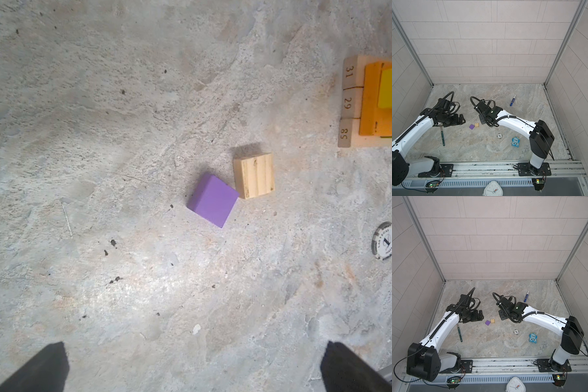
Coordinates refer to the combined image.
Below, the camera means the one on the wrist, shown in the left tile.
Input: Looking at the picture, what's the actual width of the striped cube at (254, 174) (cm)?
Output: My estimate is 3.3 centimeters.
Input: What is the direct line distance between the purple cube at (213, 200) and the striped cube at (254, 174) (cm)?
Output: Around 4.0 centimeters.
Input: From this vantage point, how far off is the striped cube at (254, 174) (cm)?
Output: Its depth is about 22.3 centimeters.
